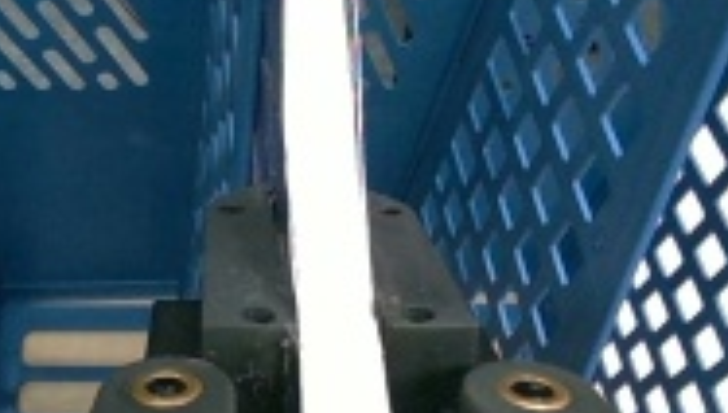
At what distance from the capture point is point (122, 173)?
0.989 ft

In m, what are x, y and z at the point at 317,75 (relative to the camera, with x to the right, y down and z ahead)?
(-0.005, -0.014, 0.094)

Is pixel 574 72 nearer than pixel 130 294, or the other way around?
pixel 574 72

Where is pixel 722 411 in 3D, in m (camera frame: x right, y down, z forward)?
(0.113, 0.066, 0.291)

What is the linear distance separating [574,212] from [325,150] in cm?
13.3

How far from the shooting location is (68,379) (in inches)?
13.45

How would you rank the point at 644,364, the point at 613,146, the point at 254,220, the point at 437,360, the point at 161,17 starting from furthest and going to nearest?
the point at 644,364, the point at 161,17, the point at 613,146, the point at 254,220, the point at 437,360

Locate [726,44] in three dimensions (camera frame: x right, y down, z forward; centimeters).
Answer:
(6.3, -2.9, 16.2)

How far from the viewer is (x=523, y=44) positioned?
23.8 centimetres

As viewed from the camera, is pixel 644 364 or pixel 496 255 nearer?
pixel 496 255

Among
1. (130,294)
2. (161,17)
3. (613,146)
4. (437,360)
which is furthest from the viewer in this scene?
(130,294)

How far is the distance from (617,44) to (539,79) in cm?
3.7

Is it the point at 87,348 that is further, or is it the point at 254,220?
the point at 87,348

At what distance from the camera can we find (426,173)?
31.0 cm

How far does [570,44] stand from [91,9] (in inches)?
5.22

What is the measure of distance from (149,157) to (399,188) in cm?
9.5

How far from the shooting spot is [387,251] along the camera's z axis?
3.82 inches

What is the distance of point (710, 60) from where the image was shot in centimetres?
16.5

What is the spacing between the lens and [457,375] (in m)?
0.08

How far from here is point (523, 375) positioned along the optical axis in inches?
3.12

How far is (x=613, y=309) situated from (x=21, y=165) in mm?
201

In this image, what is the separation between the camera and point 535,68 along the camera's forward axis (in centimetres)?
23.1

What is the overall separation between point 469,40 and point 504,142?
40mm
